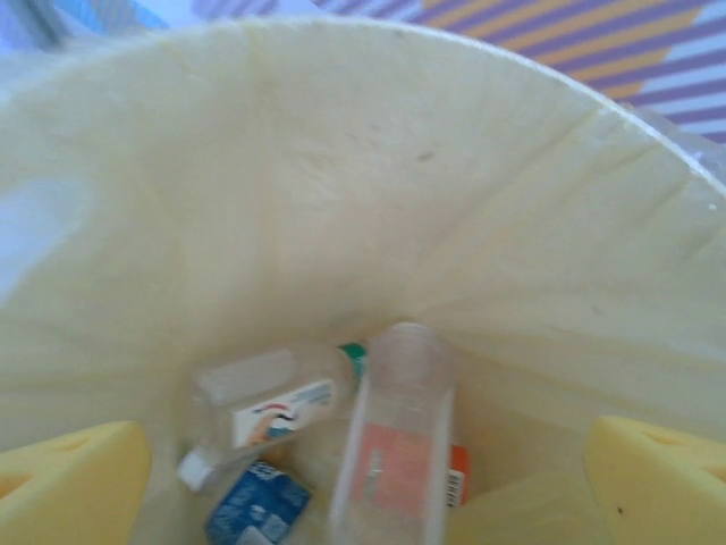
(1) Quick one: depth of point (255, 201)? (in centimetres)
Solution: ~20.5 centimetres
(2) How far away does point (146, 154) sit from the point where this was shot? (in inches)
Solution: ~6.4 inches
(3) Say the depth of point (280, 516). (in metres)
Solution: ~0.283 metres
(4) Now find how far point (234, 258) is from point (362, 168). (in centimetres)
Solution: ~8.6 centimetres
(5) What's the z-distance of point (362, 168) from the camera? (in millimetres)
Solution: ~191 millimetres
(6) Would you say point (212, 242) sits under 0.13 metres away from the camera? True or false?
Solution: false
